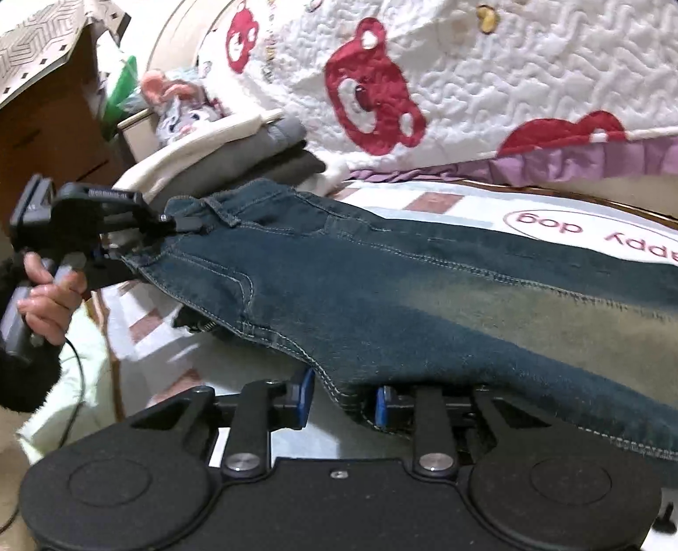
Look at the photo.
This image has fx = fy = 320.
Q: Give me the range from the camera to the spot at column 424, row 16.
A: 33.1 cm.
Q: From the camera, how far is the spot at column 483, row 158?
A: 40.5 cm.
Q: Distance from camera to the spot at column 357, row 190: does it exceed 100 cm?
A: No.
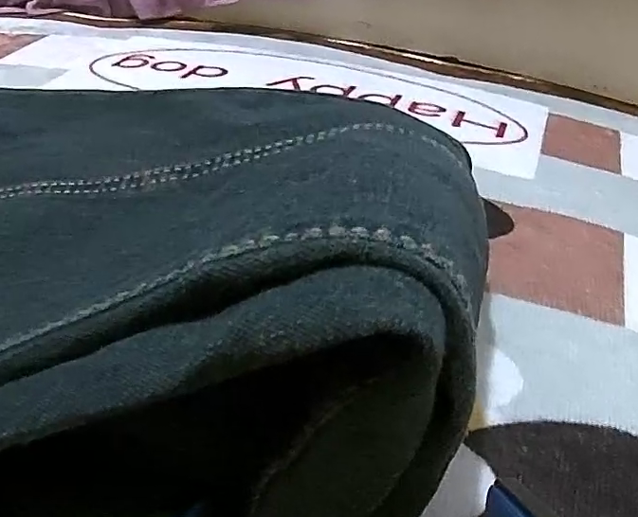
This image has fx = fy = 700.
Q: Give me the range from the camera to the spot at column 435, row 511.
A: 16.6 cm.
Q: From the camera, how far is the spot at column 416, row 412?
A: 10.4 cm.
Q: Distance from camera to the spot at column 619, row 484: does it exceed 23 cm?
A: No.
